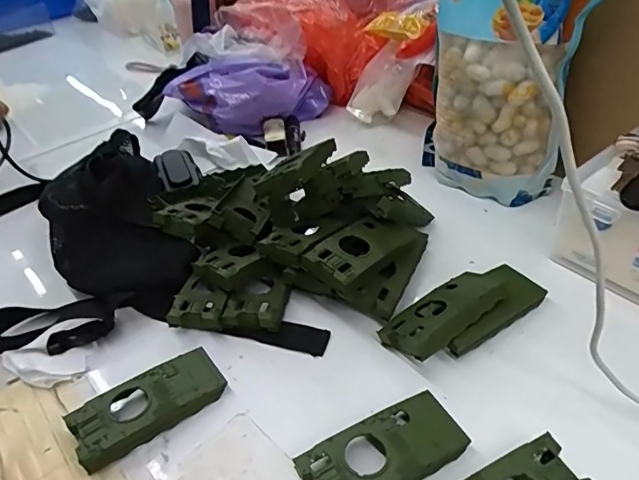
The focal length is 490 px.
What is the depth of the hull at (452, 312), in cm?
39.5
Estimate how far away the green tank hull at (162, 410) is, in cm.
35.9
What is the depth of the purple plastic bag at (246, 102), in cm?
67.4
